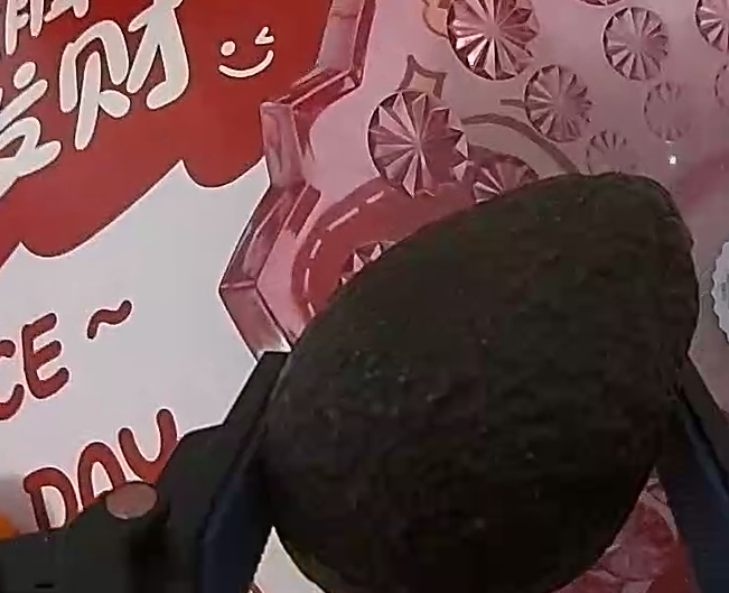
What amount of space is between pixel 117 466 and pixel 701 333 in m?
0.187

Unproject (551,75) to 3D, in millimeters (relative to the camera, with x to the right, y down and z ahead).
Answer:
(54, -64, 190)

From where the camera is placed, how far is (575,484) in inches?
3.36

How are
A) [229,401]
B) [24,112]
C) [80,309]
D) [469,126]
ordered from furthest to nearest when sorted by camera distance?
[24,112]
[80,309]
[229,401]
[469,126]

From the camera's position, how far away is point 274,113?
0.157m

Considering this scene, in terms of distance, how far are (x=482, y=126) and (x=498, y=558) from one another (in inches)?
5.07

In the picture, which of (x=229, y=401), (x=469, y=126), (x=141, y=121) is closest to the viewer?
(x=469, y=126)

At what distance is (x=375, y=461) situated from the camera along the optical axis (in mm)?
85

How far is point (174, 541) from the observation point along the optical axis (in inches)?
3.19

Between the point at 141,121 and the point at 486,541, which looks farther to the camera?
the point at 141,121

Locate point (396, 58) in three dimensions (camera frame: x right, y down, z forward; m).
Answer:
(0.008, -0.061, 0.172)

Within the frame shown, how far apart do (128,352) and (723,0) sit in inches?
9.12

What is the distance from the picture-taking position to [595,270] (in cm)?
9.1

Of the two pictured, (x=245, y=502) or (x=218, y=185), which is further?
(x=218, y=185)

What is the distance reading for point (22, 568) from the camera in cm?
7.9

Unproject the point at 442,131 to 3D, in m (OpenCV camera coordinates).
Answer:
(0.021, -0.044, 0.179)

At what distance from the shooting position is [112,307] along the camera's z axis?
0.240 m

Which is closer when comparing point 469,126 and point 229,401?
point 469,126

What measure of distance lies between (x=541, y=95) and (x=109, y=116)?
7.26 inches

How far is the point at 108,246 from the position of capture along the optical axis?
25.0 centimetres

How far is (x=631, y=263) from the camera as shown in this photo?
9.3 centimetres

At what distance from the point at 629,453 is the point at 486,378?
2.4cm
